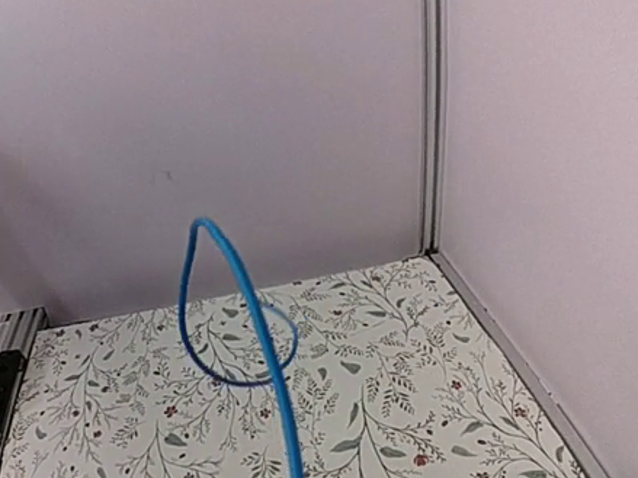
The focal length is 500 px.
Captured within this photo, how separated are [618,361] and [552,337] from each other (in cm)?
12.6

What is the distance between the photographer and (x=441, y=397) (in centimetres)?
59.4

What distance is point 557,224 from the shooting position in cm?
54.2

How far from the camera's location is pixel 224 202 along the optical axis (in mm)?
803

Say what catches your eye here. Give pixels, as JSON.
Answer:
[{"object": "blue cable", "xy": [273, 369]}]

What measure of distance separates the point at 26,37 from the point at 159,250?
0.42 m

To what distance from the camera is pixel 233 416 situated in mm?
591

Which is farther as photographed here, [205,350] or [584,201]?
[205,350]

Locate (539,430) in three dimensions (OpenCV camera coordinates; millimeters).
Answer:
(268, 228, 526)

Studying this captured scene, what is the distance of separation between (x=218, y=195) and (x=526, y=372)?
54.3 cm

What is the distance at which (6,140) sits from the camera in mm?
661

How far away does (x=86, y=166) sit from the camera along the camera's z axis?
2.353 ft

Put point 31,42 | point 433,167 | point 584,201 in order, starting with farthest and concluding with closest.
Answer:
1. point 433,167
2. point 31,42
3. point 584,201

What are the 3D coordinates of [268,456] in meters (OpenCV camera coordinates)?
(-0.059, 0.251, 0.533)

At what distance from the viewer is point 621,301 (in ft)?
1.46

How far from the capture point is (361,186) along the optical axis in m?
0.84

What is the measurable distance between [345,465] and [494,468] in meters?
0.17

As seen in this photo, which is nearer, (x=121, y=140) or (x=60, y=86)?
(x=60, y=86)
